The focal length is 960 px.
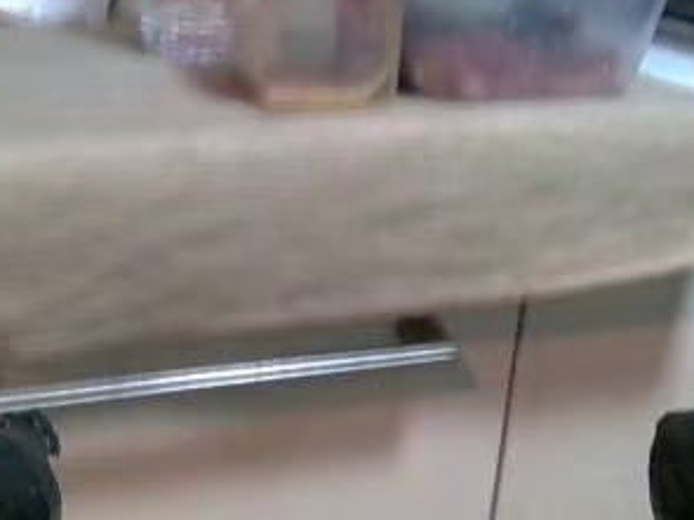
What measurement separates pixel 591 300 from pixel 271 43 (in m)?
0.177

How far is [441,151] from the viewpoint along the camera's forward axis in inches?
14.03

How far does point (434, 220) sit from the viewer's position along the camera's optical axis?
1.167 ft

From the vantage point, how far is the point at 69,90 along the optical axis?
0.417 metres

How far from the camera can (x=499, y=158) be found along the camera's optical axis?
36.1cm

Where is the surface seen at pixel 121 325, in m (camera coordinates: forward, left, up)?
(0.335, 0.080, -0.023)

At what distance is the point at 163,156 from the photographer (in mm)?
334

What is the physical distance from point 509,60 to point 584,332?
0.127 meters

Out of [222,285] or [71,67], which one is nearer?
[222,285]

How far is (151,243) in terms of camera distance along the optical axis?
32.7 cm

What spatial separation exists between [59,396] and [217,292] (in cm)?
7.2

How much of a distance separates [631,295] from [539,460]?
0.090m

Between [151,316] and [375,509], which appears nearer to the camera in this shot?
[151,316]

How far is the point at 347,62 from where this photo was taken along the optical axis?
36.9 centimetres

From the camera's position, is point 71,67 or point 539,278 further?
point 71,67

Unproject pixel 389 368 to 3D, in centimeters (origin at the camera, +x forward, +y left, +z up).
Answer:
(39.0, -1.7, -4.4)

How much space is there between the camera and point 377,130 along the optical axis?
14.12 inches

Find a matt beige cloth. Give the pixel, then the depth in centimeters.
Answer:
[318,189], 34.0 centimeters
